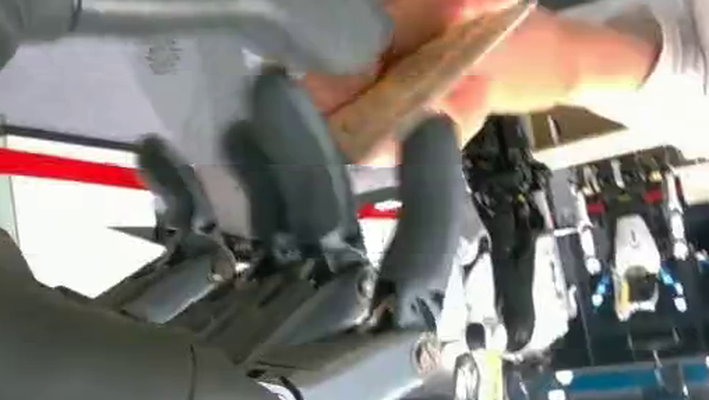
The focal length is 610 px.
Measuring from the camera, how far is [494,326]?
1.825 meters

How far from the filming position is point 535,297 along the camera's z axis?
1.860 meters

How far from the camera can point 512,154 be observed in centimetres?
199.6

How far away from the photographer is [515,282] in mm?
1872

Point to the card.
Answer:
[429, 78]

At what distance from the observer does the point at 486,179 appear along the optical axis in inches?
75.22
